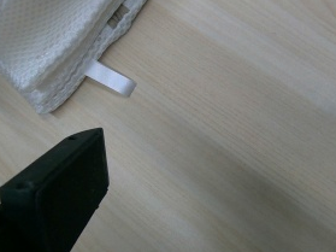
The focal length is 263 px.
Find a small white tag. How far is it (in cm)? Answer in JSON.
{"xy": [111, 78], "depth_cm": 16.1}
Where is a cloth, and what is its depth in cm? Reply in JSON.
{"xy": [39, 32], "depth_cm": 14.3}
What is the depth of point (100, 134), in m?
0.09
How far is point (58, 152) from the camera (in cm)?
7.3
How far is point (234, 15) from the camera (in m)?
0.16
